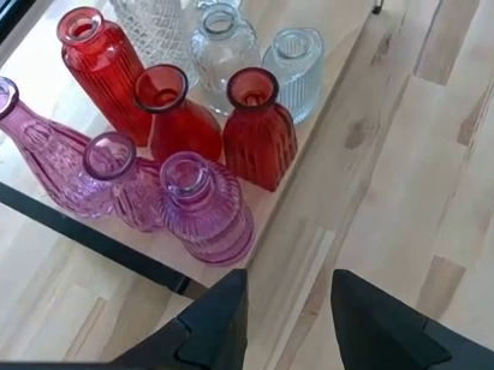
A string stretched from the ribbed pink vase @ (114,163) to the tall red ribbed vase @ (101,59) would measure 3 in.
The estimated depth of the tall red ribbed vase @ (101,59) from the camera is 11 in.
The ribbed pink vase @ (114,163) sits 10 in from the camera.
